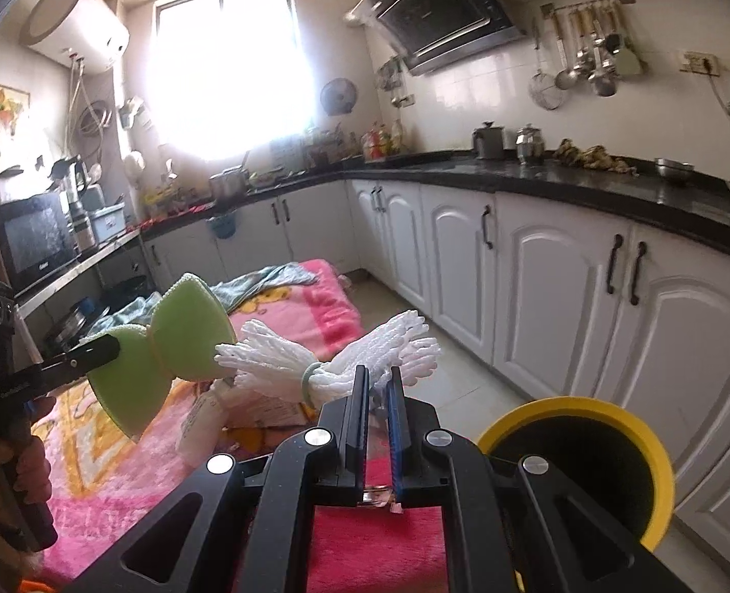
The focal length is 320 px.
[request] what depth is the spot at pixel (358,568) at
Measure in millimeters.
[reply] Depth: 181 mm.
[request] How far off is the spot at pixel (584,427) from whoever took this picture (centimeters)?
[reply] Maybe 32.1 cm.
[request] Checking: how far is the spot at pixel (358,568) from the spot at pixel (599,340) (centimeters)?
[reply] The distance is about 65.6 cm.
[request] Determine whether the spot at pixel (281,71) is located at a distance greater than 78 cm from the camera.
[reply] yep
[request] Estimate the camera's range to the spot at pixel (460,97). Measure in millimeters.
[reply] The depth is 1373 mm.
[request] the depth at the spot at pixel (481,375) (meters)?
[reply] I'd say 1.103 m.
